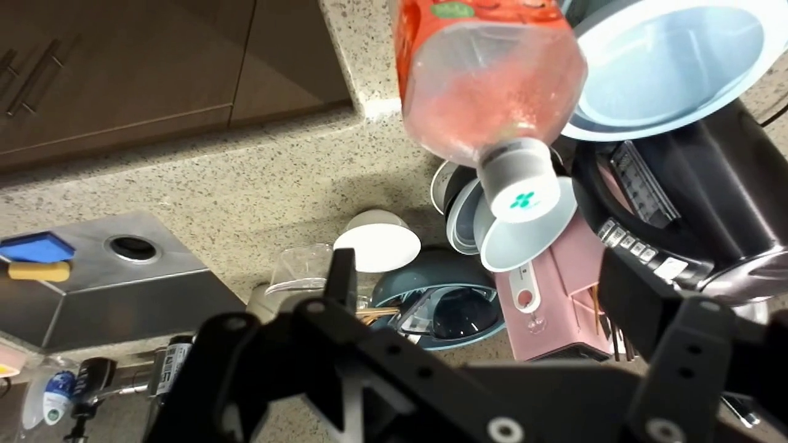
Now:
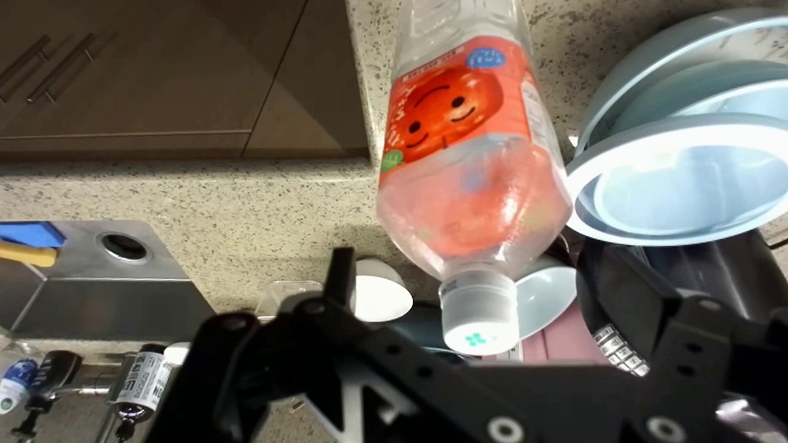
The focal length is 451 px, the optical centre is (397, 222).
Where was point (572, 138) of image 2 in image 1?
hidden
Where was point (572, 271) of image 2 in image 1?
[569, 180]
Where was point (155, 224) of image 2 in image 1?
[158, 212]
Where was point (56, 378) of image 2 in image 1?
[95, 384]
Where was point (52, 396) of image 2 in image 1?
[94, 400]
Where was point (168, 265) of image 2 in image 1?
[181, 259]
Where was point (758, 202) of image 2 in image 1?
[737, 69]
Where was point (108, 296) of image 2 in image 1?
[128, 299]
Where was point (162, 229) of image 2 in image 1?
[165, 216]
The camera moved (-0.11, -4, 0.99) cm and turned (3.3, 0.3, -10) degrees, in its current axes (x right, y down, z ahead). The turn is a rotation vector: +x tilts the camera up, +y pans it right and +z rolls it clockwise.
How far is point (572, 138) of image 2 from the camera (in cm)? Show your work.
In image 1: hidden, so can't triangulate
Estimated depth ≈ 48.6 cm
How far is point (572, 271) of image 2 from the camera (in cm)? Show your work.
In image 1: (569, 180)
Lens distortion: small
Without the rotation = (569, 180) rotated by (-3.3, -0.3, 10) degrees = (568, 236)
Disparity in y = 236 − 271 = -35 px
Pixels from centre = 236 − 222 = 14 px
Depth = (focal length × move down − pixels from centre × move ahead) / disparity = (451 × (-4) − 14 × 0.99) / (-35) = (-1804 − 13.86) / (-35) = -1817.86 / (-35) = 51.9 cm
